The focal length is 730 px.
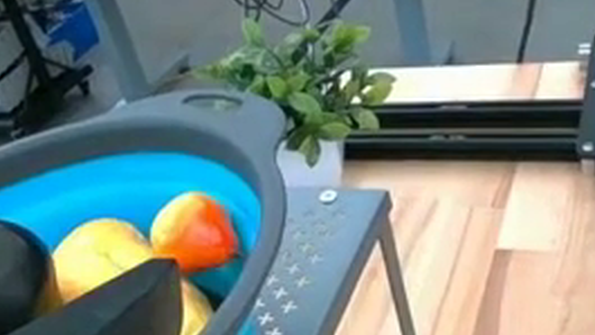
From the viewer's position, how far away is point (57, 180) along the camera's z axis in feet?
1.056

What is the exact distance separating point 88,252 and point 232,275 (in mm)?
57

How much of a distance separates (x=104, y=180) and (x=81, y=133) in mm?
22

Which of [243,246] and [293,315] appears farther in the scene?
[293,315]

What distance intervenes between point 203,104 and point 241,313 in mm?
135

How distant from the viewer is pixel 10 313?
232mm

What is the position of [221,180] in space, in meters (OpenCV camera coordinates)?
(-0.030, 0.005, 0.290)

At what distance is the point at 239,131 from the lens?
28.6cm

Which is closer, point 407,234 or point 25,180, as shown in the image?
point 25,180

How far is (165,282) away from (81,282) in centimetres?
18.7

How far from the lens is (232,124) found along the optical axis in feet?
0.955

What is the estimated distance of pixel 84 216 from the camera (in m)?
0.321

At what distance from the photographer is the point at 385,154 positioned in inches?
26.78

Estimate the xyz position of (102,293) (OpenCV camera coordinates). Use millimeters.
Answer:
(-25, 16, 93)

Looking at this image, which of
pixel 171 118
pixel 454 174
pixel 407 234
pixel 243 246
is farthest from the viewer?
pixel 454 174

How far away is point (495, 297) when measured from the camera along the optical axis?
497 mm

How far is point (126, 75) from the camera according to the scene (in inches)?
117.48

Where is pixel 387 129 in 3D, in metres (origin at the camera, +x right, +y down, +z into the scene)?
(0.089, -0.037, 0.713)

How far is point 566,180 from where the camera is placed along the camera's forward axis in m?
0.584

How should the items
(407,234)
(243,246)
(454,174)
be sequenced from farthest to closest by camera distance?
1. (454,174)
2. (407,234)
3. (243,246)

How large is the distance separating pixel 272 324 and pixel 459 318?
0.220 m

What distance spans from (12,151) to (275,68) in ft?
1.007
